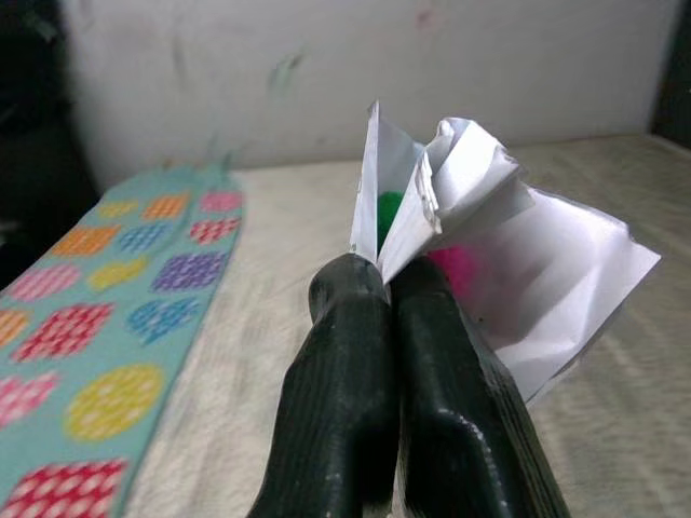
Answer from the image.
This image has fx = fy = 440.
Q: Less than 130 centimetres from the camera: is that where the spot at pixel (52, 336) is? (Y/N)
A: Y
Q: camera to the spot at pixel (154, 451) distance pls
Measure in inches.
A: 21.4
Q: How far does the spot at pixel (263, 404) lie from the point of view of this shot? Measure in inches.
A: 23.2
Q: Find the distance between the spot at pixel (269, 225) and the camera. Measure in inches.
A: 40.2
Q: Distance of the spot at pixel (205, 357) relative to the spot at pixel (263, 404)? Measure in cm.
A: 14.1
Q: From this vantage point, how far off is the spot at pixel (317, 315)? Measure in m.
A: 0.075
